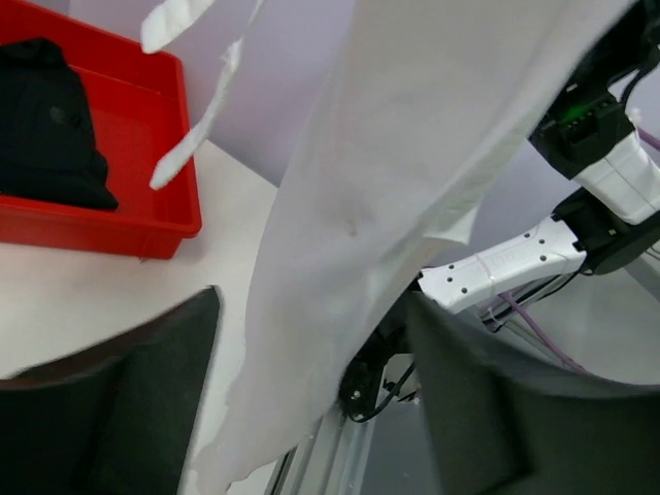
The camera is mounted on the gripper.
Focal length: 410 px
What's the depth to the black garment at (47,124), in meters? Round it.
roughly 0.54 m
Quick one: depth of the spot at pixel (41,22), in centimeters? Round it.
roughly 62 cm
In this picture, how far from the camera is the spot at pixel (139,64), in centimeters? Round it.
roughly 71 cm
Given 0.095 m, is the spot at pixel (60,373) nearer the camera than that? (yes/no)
yes
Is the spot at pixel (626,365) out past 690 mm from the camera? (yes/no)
yes
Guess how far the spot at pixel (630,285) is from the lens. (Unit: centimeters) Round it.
roughly 81 cm
